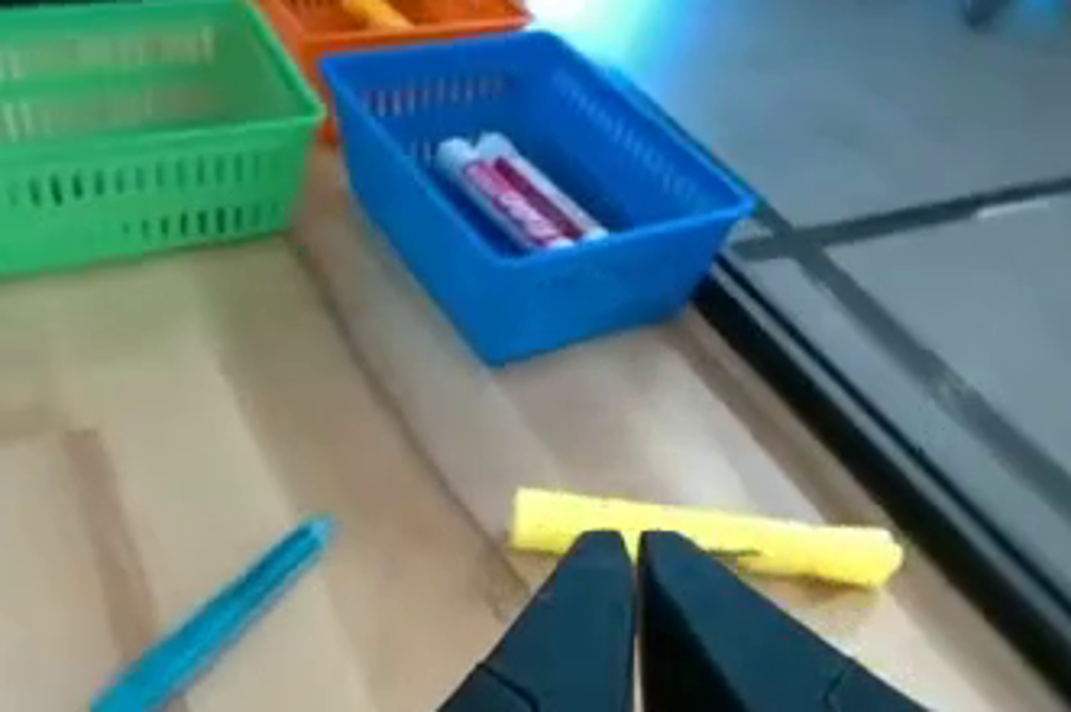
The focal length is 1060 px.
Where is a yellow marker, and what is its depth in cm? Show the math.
Pixel: (768, 545)
Opposite edges: (516, 518), (899, 558)
Apparent span = √((899 − 516)² + (558 − 518)²) = 385 px
Physical span ≈ 11.8 cm
Distance from the camera = focal length × physical span ÷ apparent span = 1060 × 11.8 ÷ 385 = 32.5 cm
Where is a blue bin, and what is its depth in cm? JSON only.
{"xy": [509, 85], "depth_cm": 47.3}
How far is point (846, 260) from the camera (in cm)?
200.6
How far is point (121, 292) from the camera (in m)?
0.39
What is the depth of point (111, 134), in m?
0.45
